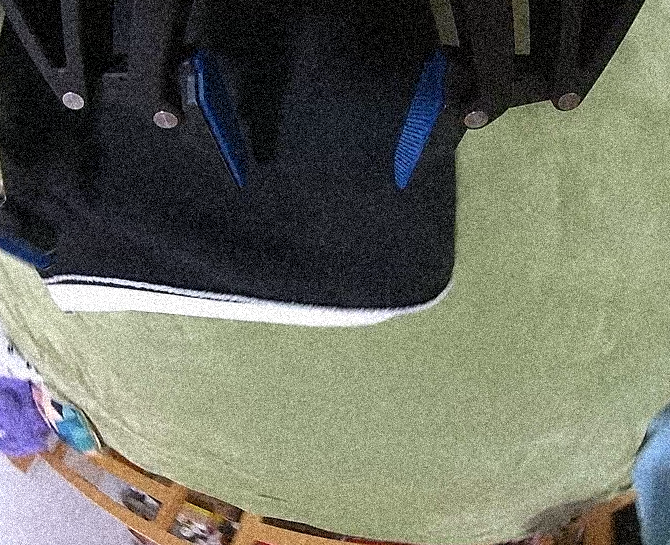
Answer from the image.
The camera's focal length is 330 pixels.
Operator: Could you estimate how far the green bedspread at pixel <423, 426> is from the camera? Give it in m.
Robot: 0.320 m
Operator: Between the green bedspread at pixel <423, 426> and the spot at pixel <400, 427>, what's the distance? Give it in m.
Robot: 0.026 m
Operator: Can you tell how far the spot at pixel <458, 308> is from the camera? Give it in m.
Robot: 0.219 m
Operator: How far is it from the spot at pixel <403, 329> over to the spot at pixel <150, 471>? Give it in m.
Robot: 1.081 m
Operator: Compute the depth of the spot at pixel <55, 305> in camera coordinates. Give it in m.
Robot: 0.382 m
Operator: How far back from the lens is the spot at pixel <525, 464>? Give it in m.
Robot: 0.348 m
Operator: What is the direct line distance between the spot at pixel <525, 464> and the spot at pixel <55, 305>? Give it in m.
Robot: 0.736 m
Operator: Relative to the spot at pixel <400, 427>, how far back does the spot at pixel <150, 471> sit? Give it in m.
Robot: 0.503 m
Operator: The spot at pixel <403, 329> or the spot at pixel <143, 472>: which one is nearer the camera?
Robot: the spot at pixel <403, 329>
